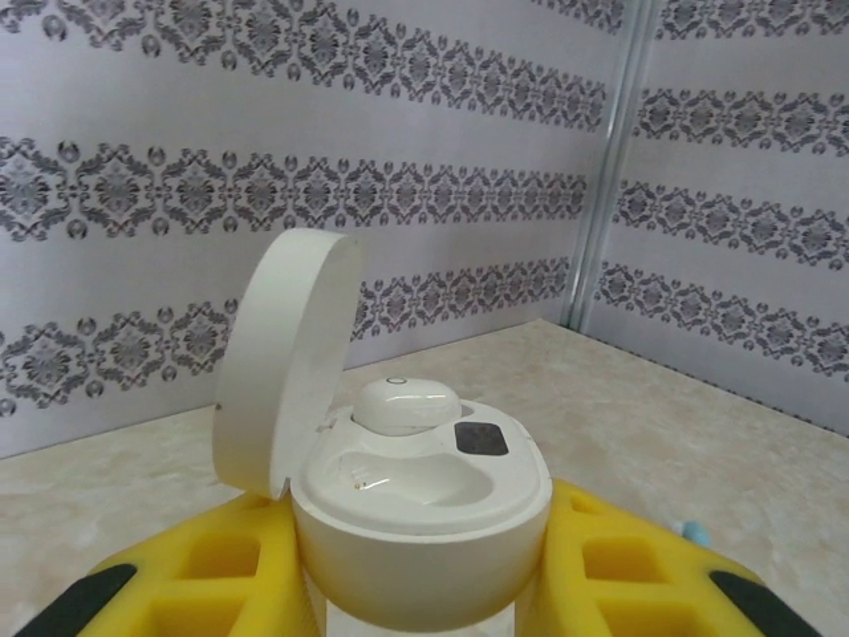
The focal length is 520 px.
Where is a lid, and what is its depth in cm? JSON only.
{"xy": [287, 360], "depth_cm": 6.1}
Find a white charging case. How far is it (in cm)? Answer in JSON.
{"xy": [425, 511], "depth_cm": 6.7}
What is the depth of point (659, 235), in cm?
79.8
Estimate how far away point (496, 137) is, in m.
0.667
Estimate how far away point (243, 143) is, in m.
0.453
